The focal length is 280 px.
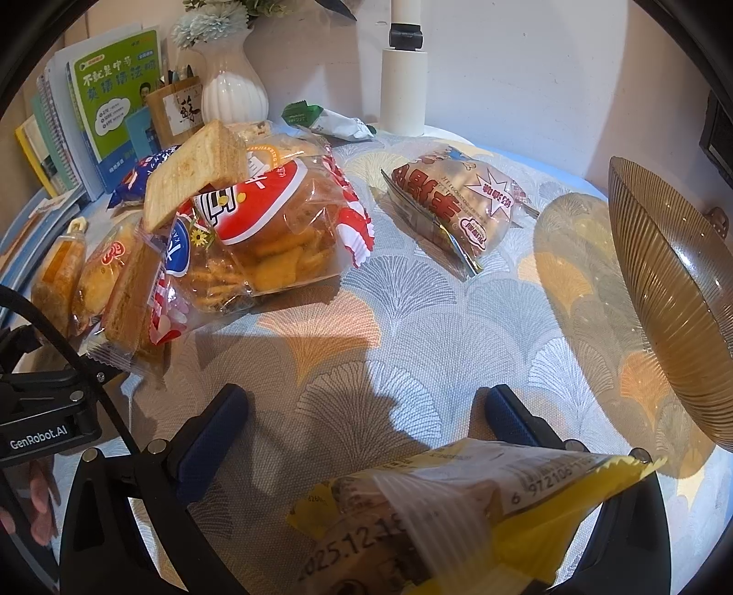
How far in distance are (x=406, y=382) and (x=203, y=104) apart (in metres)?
0.39

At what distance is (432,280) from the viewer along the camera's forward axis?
0.14 m

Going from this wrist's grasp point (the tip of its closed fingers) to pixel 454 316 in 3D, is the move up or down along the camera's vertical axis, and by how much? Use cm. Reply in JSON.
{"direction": "up", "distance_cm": 3.2}

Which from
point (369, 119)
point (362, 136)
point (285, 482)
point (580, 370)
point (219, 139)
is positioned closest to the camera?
point (285, 482)

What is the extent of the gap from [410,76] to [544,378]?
0.912 ft

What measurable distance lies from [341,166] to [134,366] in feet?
0.63

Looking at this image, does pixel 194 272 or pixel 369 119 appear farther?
pixel 369 119

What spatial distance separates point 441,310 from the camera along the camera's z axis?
5.22 inches

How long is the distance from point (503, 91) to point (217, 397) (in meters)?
0.39

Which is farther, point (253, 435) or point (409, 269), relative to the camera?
point (409, 269)

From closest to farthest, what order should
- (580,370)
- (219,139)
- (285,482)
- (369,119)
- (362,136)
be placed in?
(285,482), (580,370), (219,139), (362,136), (369,119)

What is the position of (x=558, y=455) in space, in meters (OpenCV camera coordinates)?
(0.051, 0.039, 0.052)

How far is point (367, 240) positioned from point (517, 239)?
125 millimetres

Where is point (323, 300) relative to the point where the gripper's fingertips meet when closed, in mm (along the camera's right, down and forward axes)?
(-20, -39, 7)

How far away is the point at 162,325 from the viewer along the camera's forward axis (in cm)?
9.7

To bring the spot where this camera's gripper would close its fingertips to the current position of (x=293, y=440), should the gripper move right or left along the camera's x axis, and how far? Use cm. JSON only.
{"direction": "left", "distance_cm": 2.8}

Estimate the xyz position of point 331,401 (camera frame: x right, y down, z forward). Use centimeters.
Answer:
(-1.2, 3.8, 10.7)

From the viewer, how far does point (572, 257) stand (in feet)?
0.51

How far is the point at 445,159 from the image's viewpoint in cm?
15.2

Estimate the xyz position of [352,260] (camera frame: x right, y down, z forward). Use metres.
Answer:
(-0.003, -0.015, 0.095)

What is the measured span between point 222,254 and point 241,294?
0.02m

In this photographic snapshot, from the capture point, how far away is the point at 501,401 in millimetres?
92

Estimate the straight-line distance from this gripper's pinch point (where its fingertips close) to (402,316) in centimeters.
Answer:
3.6

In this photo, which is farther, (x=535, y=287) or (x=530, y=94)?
(x=530, y=94)

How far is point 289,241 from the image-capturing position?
3.91 inches

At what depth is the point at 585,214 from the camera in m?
0.18

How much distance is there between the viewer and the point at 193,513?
0.242ft
